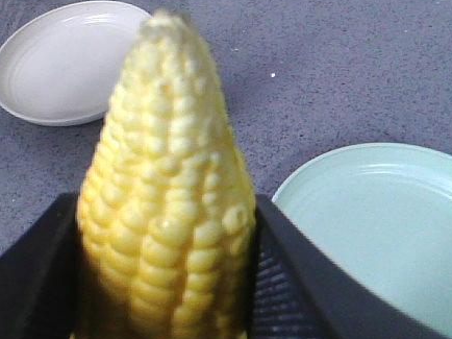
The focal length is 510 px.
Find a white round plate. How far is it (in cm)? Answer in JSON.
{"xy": [55, 69], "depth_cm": 59.2}
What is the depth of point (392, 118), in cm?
47.2
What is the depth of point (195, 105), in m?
0.089
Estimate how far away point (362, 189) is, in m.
0.417
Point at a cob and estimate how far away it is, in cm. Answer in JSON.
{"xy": [167, 222], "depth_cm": 9.0}
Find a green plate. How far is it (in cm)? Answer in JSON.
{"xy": [402, 215], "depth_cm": 39.8}
